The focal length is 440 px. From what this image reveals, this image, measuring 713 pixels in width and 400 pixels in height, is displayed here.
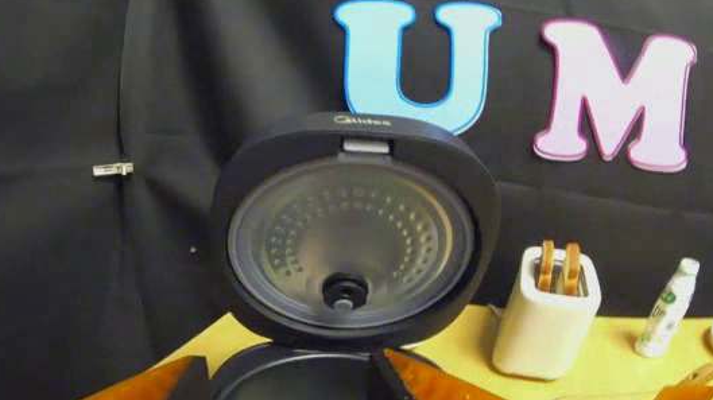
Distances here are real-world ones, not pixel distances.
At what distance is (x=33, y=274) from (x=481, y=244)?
0.85m

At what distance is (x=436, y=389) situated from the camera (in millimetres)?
125

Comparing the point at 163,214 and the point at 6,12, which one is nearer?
the point at 6,12

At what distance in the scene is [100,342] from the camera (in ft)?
2.90

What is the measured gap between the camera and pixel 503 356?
61.1 centimetres

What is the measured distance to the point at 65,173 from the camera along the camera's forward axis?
75.3 cm

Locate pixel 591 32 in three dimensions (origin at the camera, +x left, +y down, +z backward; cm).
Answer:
(-48.3, -35.3, -70.7)

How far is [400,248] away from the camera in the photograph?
37.5 cm

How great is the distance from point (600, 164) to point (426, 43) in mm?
449

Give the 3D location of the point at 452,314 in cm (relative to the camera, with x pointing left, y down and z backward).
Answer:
(-9.5, 12.7, -40.1)

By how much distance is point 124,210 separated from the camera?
931 millimetres

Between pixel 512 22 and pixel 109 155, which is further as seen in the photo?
pixel 109 155

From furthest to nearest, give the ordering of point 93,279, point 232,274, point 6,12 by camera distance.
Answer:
point 93,279 > point 6,12 > point 232,274

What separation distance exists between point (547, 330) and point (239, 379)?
1.417 feet

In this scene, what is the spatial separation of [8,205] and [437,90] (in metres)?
0.88

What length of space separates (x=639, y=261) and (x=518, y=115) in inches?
18.22

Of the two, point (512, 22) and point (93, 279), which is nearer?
point (512, 22)

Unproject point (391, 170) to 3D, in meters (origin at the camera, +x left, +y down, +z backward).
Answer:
(-0.026, -0.024, -0.314)

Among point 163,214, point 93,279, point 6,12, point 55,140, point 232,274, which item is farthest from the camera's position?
point 163,214

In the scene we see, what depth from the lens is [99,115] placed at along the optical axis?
81.4cm

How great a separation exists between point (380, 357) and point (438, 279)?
24.3 cm

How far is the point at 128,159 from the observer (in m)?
0.91

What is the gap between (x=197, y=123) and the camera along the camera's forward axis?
912 mm
